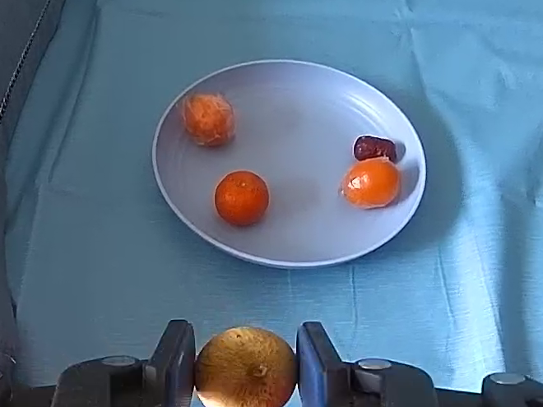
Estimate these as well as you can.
Would you say the pale blue plate near (308, 99) is wider than 0.4 metres?
No
Tell me whether the round golden-brown fruit near (245, 385) has to head closer to the camera or farther from the camera to reach the pale blue plate near (308, 99).
Farther
right or left: where does the dark red date have to go to get to the round golden-brown fruit near (245, 385)?
Left
When the pale blue plate near (308, 99) is moved to the blue cloth near (514, 215), is the motion up or down in the image?
Down
In screen terms, is the small orange near (241, 198) up or down from the wrapped peeled orange near (208, 117)?
Down
Give the horizontal direction the blue cloth near (514, 215) has to move in to be centred in the image.
Left
